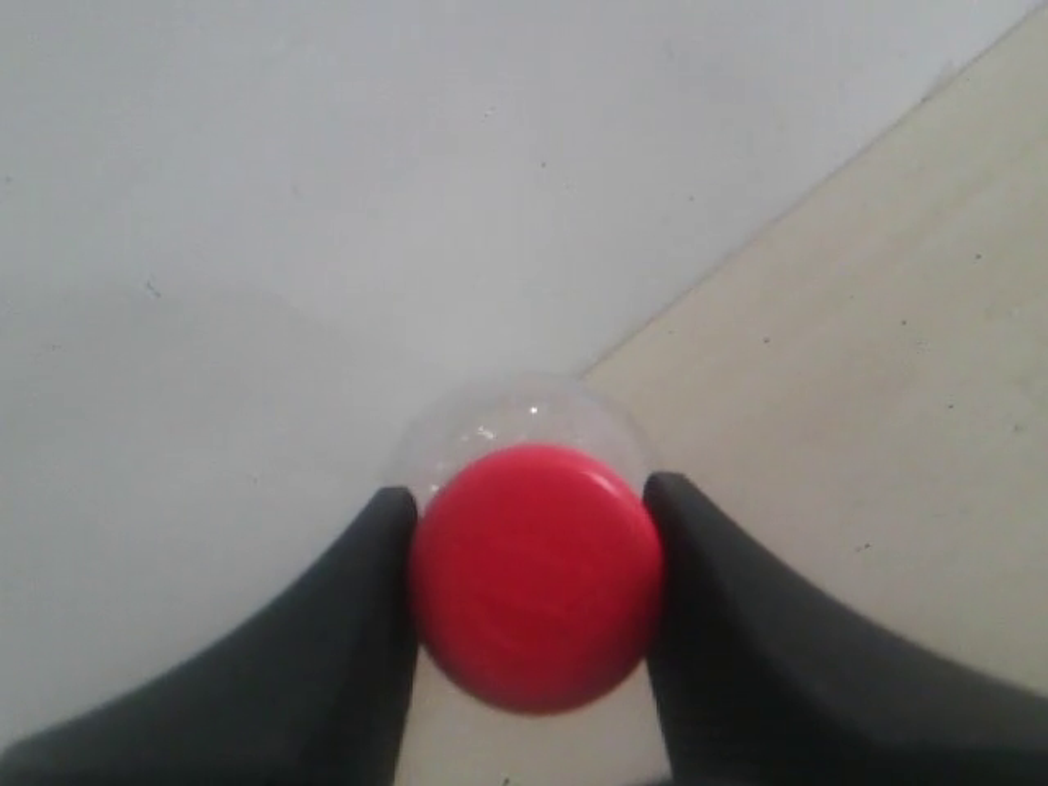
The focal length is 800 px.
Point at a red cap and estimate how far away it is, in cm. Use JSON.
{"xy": [536, 549], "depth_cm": 10.6}
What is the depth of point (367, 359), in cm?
35.0
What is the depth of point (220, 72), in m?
0.256
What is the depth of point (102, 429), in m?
0.318
